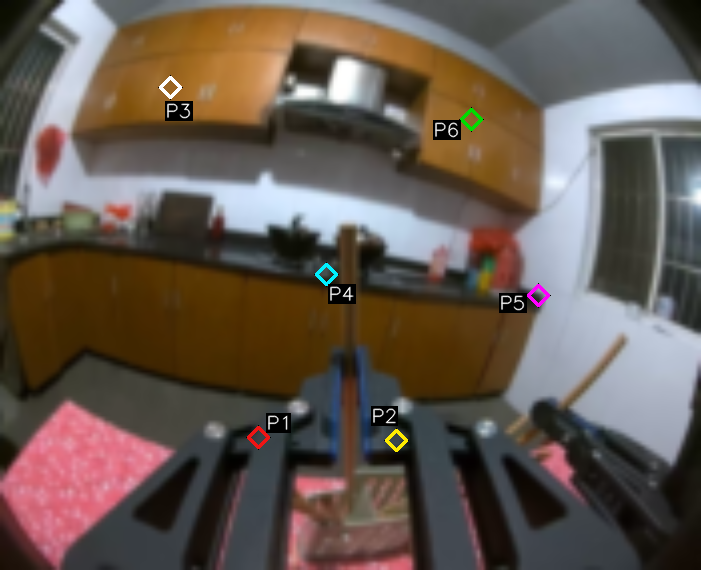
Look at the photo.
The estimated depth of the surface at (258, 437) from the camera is 0.06 meters.
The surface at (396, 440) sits 0.07 meters from the camera.
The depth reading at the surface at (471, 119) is 1.44 meters.
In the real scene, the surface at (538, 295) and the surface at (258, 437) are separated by 2.14 meters, point to point.
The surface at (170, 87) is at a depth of 1.03 meters.
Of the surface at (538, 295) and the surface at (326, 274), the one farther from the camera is the surface at (538, 295).
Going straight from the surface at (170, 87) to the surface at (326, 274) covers 1.54 meters.
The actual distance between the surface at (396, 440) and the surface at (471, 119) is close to 1.97 meters.
